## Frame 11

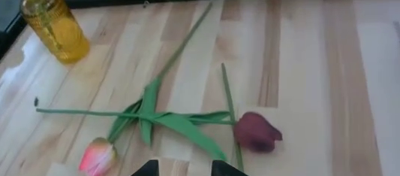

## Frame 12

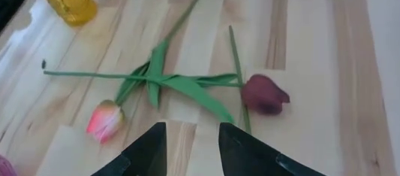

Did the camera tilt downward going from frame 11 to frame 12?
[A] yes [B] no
A
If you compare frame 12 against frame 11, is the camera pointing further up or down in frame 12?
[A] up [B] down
B
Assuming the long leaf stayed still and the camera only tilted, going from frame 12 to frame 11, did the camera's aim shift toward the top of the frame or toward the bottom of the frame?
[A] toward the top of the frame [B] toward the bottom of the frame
A
